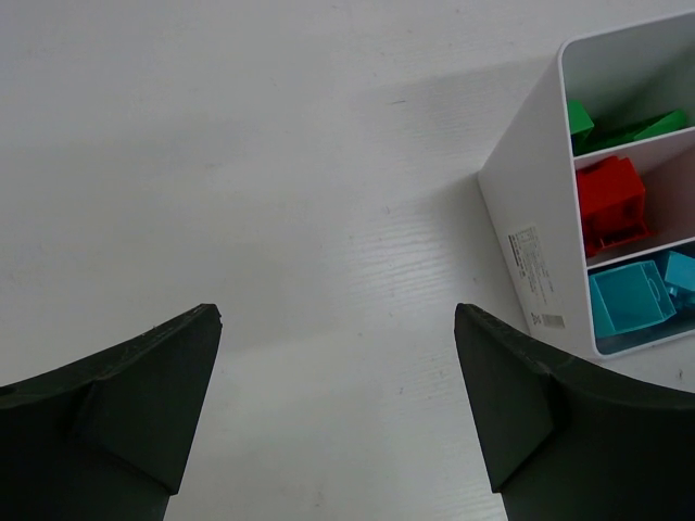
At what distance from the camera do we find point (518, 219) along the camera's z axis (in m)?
0.265

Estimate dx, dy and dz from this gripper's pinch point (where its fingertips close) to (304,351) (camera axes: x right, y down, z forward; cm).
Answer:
(-2.5, 4.1, 13.7)

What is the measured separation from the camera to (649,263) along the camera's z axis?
0.765ft

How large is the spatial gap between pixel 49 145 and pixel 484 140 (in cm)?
32.4

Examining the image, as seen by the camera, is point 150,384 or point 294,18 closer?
point 150,384

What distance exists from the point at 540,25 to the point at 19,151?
416mm

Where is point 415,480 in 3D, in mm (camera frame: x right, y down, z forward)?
(42, 138, 272)

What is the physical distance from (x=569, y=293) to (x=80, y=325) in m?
0.306

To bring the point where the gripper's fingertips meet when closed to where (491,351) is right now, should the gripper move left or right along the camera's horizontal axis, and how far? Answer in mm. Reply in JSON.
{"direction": "right", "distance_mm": 42}

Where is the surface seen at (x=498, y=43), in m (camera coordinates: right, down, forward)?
(0.120, -0.180, 0.341)

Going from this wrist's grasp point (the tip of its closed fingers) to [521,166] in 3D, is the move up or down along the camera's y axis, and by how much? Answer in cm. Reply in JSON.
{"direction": "up", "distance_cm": 7.4}

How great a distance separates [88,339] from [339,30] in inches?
11.62

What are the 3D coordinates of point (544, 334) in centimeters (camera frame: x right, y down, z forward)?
(12.4, 4.4, 27.1)

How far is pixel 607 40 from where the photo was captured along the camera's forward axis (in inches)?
7.65

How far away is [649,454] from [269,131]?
308 millimetres

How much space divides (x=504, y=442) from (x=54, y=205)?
0.329 meters

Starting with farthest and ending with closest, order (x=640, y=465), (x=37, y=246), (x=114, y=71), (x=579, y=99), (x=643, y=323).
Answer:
(x=114, y=71) > (x=37, y=246) > (x=579, y=99) > (x=643, y=323) > (x=640, y=465)

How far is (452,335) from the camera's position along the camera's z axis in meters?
0.292

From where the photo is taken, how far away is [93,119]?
0.314m

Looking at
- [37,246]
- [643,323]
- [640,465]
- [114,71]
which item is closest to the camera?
[640,465]

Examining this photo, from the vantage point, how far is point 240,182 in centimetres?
30.9

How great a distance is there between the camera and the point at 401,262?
301 millimetres

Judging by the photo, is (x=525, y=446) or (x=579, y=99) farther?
(x=579, y=99)

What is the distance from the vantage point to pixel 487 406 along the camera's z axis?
0.375ft

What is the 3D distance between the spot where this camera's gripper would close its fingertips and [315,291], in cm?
14.6

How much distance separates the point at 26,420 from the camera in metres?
0.062

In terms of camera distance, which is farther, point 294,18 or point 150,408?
point 294,18
